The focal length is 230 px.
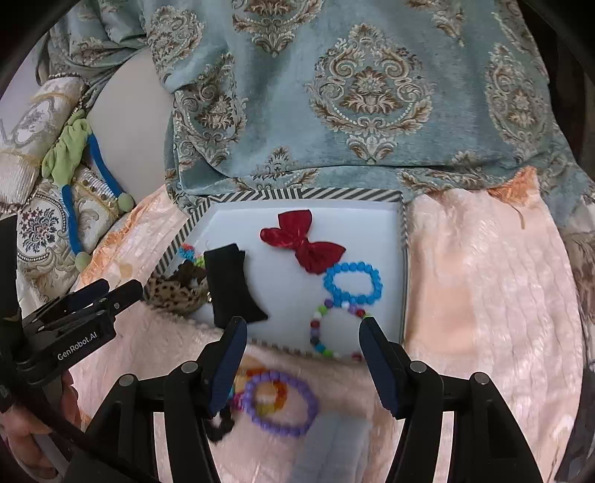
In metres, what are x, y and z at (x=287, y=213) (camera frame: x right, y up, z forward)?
(-0.017, 0.070, 0.311)

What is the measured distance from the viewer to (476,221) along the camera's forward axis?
238 mm

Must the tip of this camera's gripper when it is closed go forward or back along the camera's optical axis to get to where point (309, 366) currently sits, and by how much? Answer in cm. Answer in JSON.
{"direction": "forward", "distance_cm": 7.2}

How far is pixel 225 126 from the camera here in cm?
40.1

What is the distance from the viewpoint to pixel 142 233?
438 mm

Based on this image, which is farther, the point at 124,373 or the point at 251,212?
the point at 251,212

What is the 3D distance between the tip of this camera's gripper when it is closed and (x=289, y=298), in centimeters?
12.6

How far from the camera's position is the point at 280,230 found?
0.955 feet

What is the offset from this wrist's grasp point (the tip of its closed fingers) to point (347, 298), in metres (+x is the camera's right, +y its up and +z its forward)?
(0.048, 0.001, 0.102)

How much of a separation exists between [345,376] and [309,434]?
0.066m

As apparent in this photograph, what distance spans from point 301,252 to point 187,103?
0.384 m

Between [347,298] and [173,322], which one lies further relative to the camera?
[173,322]

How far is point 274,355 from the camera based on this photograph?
0.709ft

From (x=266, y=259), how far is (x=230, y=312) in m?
0.096

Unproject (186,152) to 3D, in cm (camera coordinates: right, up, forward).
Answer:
(-24.2, 24.0, 40.7)

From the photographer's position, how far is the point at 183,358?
0.231 metres

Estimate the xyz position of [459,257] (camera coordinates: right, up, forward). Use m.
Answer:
(0.194, 0.008, 0.230)

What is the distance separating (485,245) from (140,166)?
87.3 cm

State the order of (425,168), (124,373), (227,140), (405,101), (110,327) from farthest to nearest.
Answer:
(227,140), (425,168), (405,101), (124,373), (110,327)

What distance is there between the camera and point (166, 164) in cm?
43.5

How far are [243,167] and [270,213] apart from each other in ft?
0.495

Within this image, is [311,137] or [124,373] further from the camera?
[311,137]

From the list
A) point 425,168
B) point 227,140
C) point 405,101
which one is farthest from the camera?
point 227,140

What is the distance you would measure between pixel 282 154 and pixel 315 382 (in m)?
0.372

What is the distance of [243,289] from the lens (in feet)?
0.799

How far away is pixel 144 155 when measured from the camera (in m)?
0.522

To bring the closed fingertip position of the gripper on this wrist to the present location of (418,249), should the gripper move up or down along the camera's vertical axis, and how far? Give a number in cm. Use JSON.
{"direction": "up", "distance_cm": 5.3}
